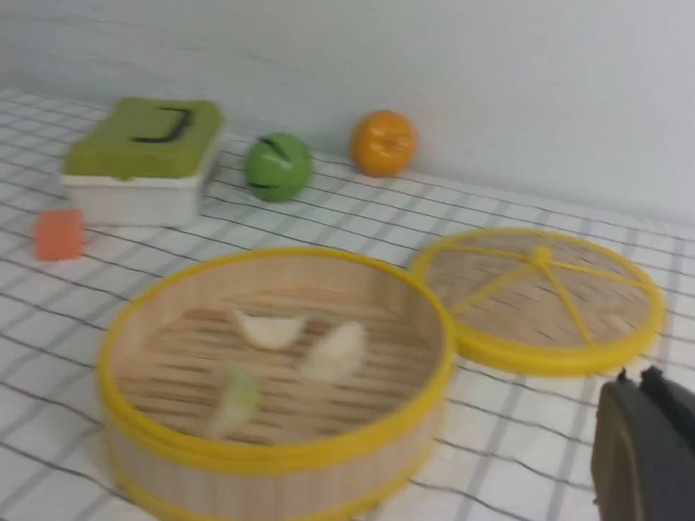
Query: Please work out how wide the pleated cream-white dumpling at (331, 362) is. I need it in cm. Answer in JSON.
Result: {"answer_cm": 3.3}
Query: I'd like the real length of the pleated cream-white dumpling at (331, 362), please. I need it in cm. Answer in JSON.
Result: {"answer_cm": 4.9}
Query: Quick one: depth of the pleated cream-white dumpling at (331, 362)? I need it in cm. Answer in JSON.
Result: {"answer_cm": 43.7}
